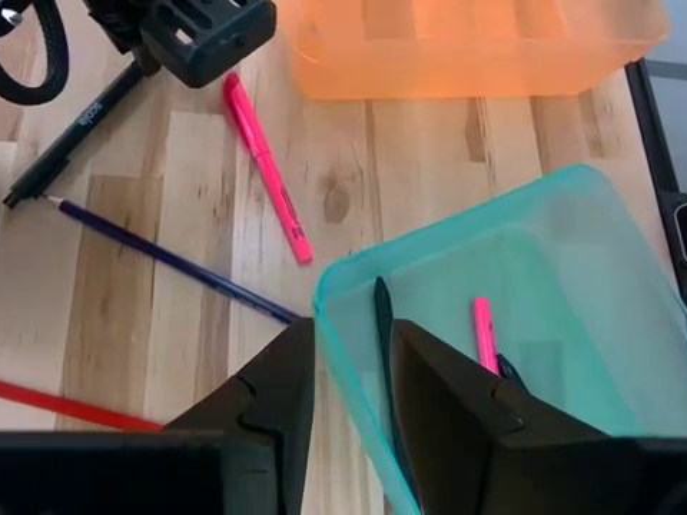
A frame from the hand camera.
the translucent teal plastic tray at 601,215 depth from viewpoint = 28.4 centimeters.
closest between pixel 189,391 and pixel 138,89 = Pixel 189,391.
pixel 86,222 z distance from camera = 26.4 centimeters.
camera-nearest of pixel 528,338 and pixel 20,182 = Pixel 20,182.
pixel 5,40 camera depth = 28.8 centimeters.
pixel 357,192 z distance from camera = 31.2 centimeters.
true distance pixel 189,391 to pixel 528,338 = 21.4 centimeters.
